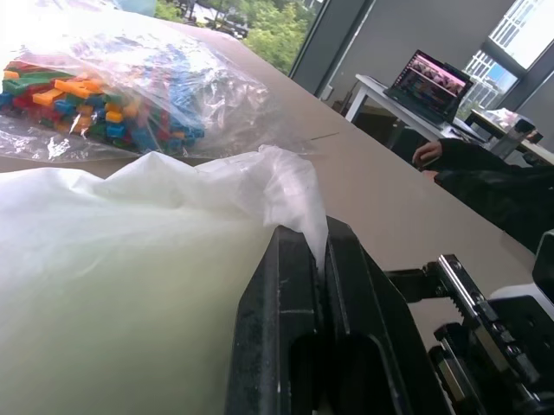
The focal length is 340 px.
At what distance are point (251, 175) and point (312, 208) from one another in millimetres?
28

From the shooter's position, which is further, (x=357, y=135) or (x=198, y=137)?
(x=357, y=135)

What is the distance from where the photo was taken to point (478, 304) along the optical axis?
13.9 centimetres

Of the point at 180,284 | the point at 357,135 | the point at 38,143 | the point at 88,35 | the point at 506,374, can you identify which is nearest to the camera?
the point at 180,284

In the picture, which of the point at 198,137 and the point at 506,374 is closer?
the point at 506,374

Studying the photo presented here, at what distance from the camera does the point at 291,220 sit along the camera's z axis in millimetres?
81

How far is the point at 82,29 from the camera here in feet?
0.983

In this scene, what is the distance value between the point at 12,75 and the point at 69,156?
2.47 inches

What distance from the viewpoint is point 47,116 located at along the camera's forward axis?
0.749 feet

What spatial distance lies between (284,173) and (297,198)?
0.044 ft

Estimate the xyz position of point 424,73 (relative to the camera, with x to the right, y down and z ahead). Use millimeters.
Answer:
(628, -576, 1442)

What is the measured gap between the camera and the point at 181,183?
107mm

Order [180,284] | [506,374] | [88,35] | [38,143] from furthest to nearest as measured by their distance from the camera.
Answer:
1. [88,35]
2. [38,143]
3. [506,374]
4. [180,284]

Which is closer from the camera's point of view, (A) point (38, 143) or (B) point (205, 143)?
(A) point (38, 143)

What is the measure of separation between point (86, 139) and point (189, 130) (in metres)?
0.083

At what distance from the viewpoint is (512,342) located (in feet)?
0.392

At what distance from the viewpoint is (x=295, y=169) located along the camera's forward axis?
0.095m

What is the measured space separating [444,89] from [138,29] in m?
1.410

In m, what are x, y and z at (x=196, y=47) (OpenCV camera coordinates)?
(-0.098, -0.199, 0.417)

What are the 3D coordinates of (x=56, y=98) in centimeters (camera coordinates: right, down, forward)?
(-15.2, -7.6, 23.3)

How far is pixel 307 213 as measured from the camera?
7.9 centimetres

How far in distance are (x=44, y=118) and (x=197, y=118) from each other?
0.410 ft

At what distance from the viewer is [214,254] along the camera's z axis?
0.090 meters
